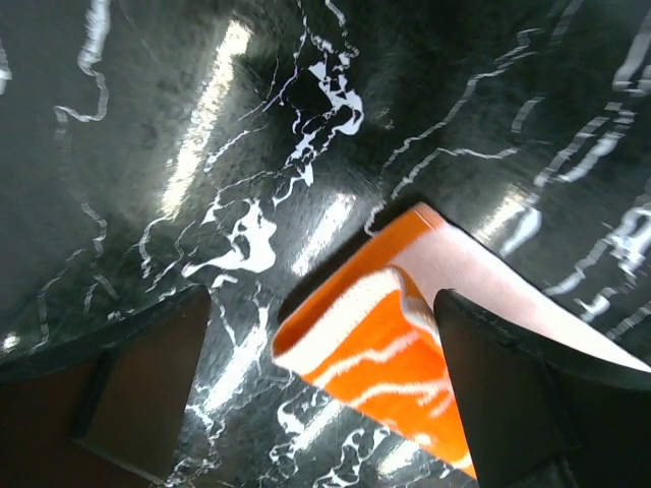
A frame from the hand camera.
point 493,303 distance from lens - 197 millimeters
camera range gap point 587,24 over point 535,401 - 64 millimeters
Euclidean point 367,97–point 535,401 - 123 millimeters
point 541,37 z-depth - 146 millimeters
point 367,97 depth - 158 millimeters
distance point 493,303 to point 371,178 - 89 millimeters
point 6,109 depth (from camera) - 162 millimeters
